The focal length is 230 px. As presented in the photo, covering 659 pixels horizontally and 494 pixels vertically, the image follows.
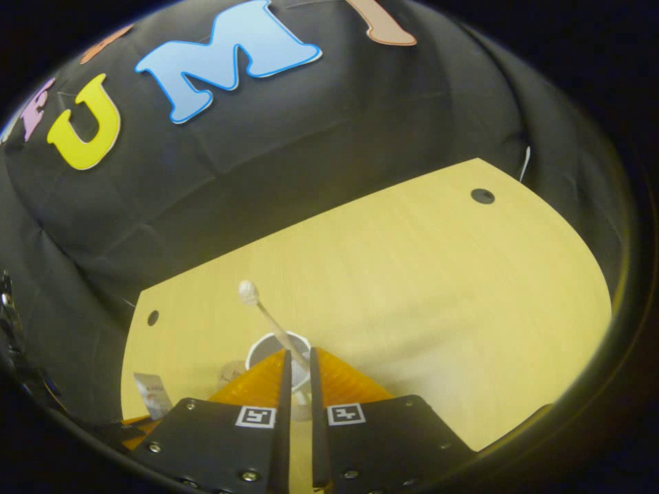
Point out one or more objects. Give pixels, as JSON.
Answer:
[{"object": "toothpaste tube", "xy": [153, 394]}, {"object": "cup", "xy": [273, 346]}]

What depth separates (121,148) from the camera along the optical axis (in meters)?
0.336

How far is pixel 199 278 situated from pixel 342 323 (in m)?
0.388

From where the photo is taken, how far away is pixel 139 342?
380mm

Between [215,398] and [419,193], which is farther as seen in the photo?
[419,193]

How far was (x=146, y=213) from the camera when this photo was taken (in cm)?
48.0

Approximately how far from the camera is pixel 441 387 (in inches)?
7.53

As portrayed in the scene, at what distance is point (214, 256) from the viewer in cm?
60.7

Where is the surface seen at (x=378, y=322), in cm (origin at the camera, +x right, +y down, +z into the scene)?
(7.0, 11.3, 28.7)

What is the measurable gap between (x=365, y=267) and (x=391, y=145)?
345 millimetres

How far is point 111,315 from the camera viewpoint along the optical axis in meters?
0.580

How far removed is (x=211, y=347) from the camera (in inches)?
12.60

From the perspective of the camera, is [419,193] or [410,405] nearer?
[410,405]

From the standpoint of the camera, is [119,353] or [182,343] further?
[119,353]

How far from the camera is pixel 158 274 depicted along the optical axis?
0.630m

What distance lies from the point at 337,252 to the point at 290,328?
0.575ft

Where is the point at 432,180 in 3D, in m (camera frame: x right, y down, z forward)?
(0.252, -0.183, 0.486)

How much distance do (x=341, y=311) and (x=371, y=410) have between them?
0.253 metres
